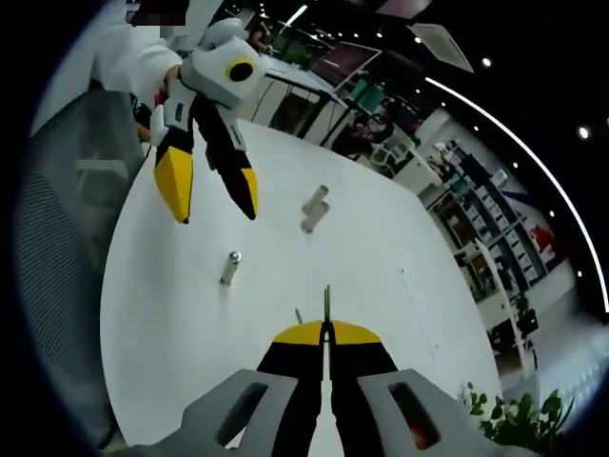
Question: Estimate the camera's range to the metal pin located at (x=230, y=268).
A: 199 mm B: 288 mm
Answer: A

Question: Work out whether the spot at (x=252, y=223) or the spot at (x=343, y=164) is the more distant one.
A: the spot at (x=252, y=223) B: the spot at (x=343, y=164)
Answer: B

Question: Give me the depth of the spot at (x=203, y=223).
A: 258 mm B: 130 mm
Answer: A

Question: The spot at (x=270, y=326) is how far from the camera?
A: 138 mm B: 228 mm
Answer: B

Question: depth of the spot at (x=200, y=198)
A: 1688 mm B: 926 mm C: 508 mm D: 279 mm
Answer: D

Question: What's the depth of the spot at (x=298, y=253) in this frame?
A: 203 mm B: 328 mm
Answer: B

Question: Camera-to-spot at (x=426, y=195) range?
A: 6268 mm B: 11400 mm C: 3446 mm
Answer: C

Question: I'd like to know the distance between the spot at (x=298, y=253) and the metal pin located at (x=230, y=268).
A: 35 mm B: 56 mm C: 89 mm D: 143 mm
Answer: D

